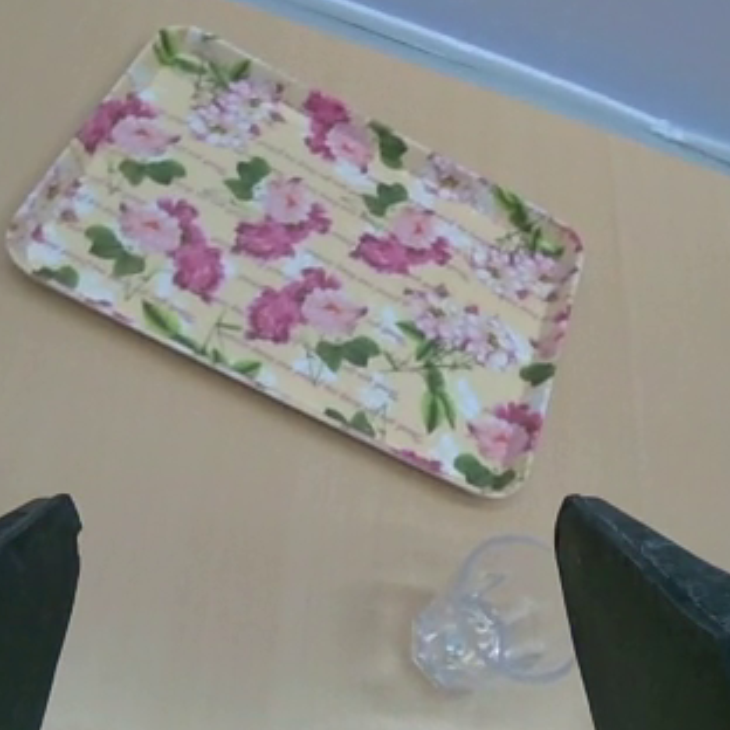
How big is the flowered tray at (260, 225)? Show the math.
Physical span ≈ 29.7 cm
Opposite edges: (78, 134), (552, 379)
Span in pixels = √((552 − 78)² + (379 − 134)²) = 534 px
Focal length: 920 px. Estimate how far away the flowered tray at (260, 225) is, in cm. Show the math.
Depth = focal length × physical span ÷ span in pixels = 920 × 29.7 ÷ 534 = 51.2 cm
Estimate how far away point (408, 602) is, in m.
0.449
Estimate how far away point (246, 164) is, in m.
0.536
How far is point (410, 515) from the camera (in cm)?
47.1
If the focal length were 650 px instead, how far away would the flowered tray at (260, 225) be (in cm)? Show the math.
Depth = focal length × physical span ÷ span in pixels = 650 × 29.7 ÷ 534 = 36.2 cm
